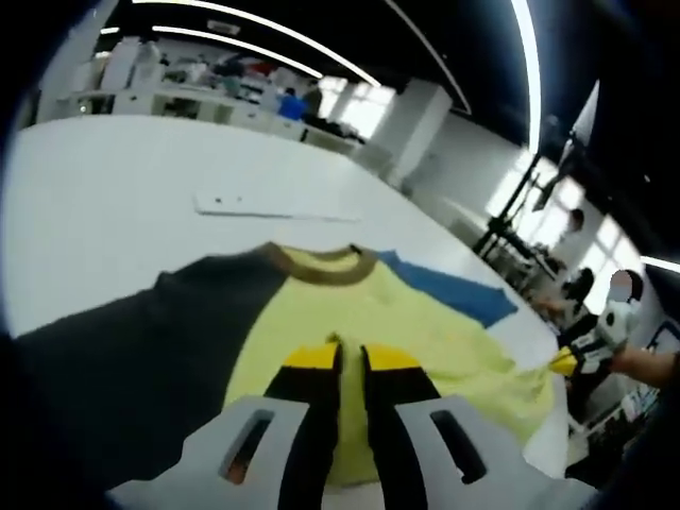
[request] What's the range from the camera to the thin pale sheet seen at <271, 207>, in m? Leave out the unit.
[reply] 0.28
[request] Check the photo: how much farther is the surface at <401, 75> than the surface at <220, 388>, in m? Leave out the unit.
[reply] 3.70
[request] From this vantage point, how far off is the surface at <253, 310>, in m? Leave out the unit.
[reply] 0.15
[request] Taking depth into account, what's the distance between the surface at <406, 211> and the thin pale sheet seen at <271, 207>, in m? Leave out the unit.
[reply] 0.45
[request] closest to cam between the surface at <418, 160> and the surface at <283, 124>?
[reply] surface at <283, 124>
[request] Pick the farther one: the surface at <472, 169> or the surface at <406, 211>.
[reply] surface at <472, 169>
